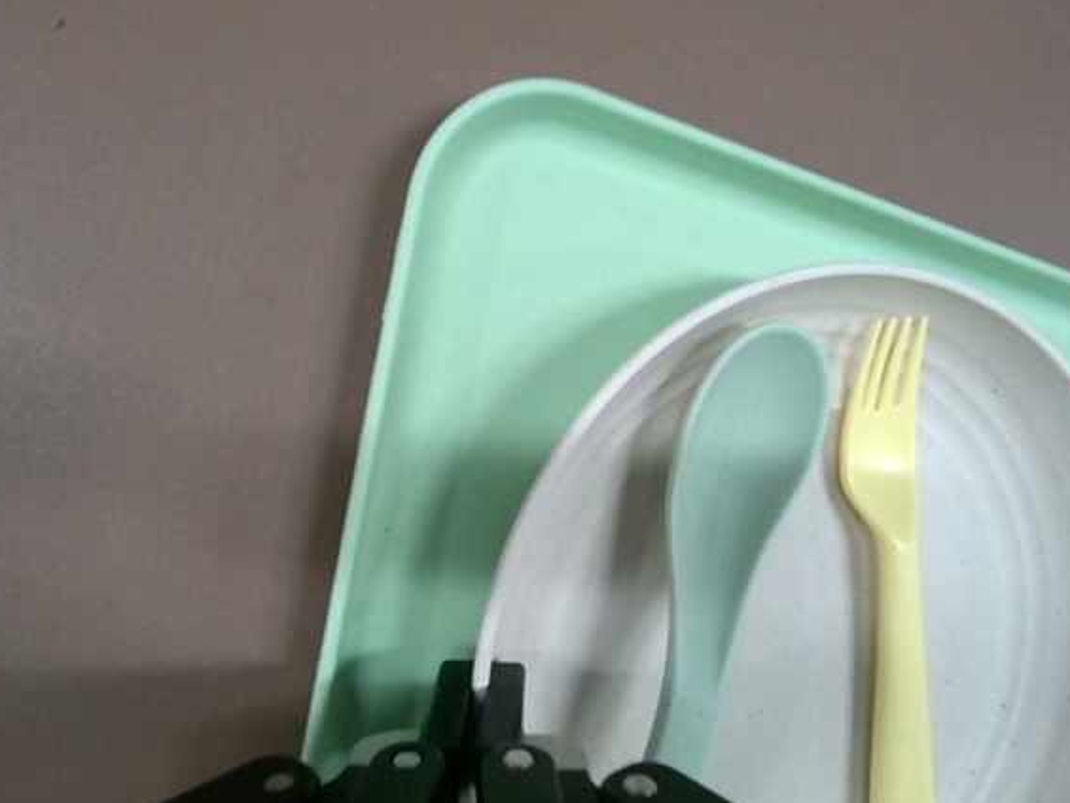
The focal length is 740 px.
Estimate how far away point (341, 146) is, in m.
0.157
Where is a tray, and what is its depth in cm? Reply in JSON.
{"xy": [572, 220], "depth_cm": 17.1}
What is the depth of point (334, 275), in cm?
15.7
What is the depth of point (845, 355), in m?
0.170
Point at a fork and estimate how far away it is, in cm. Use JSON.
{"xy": [881, 410], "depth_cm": 17.1}
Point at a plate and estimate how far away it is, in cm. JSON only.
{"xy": [1023, 497], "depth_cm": 18.5}
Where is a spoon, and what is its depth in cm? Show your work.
Location: (758, 411)
Endpoints: (663, 684), (791, 326)
Span in the image = sqrt((791 - 663)**2 + (684 - 326)**2) = 380 px
True span ~ 8.4 cm
Distance from the camera = focal length * true span / span in the image = 740 * 8.4 / 380 = 16.4 cm
